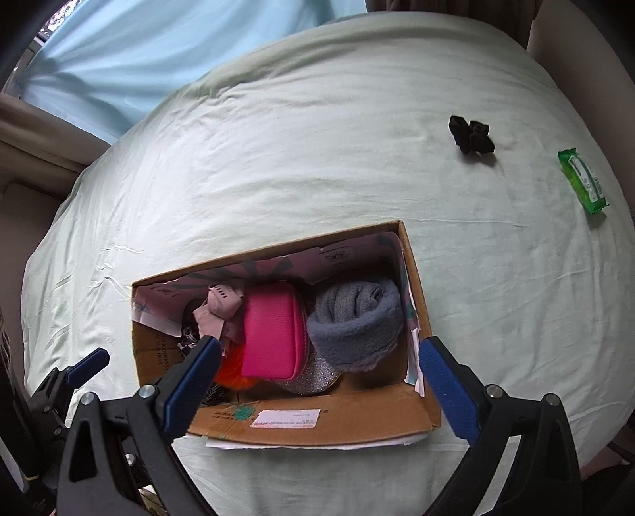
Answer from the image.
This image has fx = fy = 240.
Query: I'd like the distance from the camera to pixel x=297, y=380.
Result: 253mm
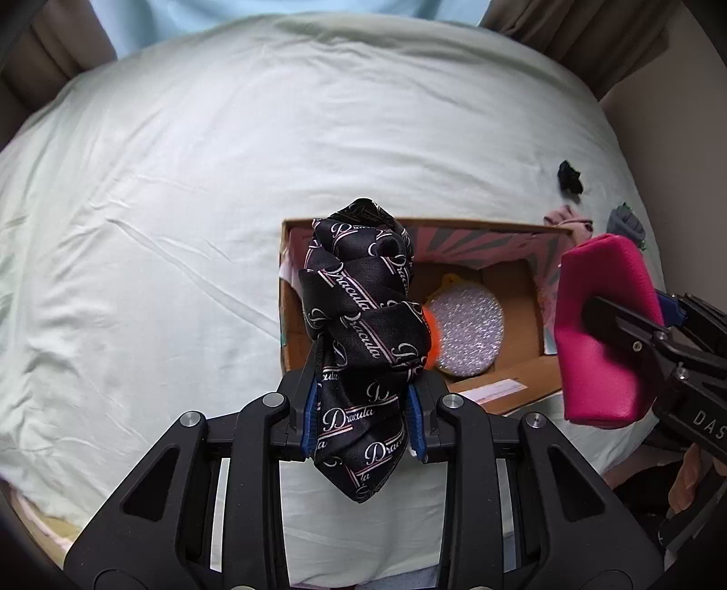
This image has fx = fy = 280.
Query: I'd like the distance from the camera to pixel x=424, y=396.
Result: 82mm
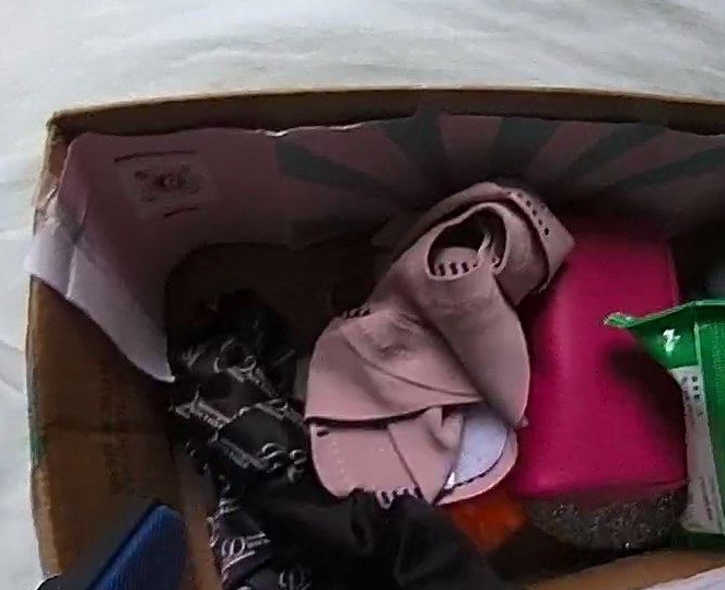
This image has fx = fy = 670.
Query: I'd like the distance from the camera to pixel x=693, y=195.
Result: 226mm
